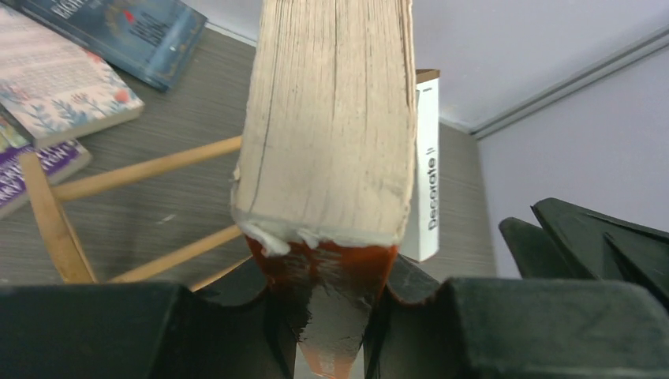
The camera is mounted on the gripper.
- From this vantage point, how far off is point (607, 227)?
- approximately 18.5 centimetres
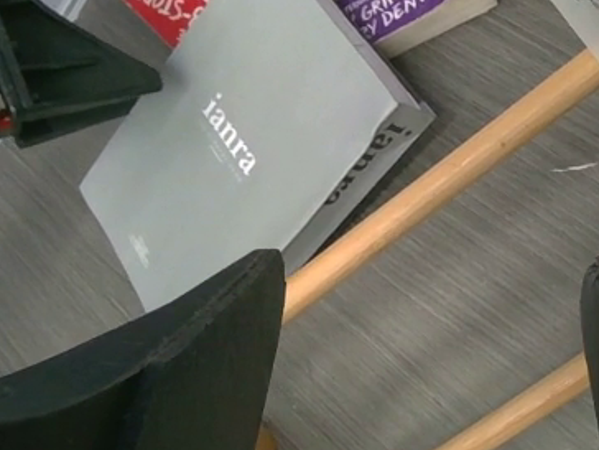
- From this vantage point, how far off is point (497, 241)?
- approximately 38.7 centimetres
